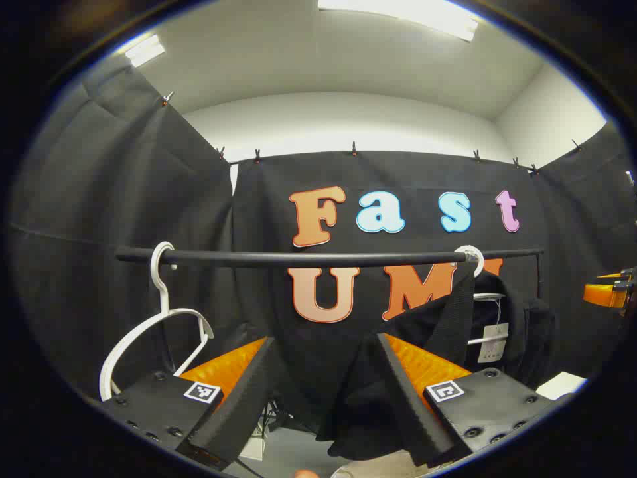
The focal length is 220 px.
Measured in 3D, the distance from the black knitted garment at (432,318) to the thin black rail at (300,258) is 26.8 centimetres.
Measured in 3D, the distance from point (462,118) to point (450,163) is 128.9 centimetres.
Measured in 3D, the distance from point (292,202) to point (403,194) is 57.2 centimetres.
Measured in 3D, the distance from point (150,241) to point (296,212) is 69.9 centimetres.
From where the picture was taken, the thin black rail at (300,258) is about 22.2 centimetres away.
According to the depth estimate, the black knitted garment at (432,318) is 30.9 centimetres from the camera.
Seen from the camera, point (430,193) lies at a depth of 99.8 centimetres.
